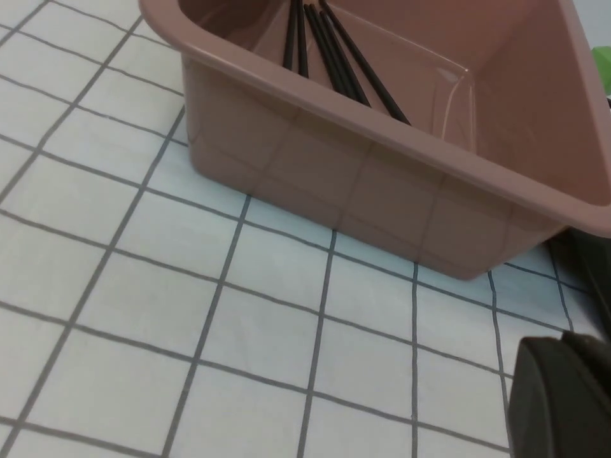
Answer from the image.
[request] What is the depth value of the box @ (372,158)? No need to be exact. Reply in plain English.
[reply] Measured from the camera, the box @ (372,158) is 0.24 m away.
[request] Which is farther out, pixel (225,293) or pixel (144,30)? Reply in plain English.
[reply] Out of pixel (225,293) and pixel (144,30), the one further from the camera is pixel (144,30).
[request] Range to pixel (512,221)? No need to be exact. Reply in plain English.
[reply] Judging by eye, pixel (512,221) is 0.25 m from the camera.
[request] By how much does the camera's distance to pixel (112,191) exceed its distance to pixel (121,353)? No need to be exact. Reply in plain English.
[reply] The additional distance from the camera to pixel (112,191), beyond pixel (121,353), is 0.05 m.
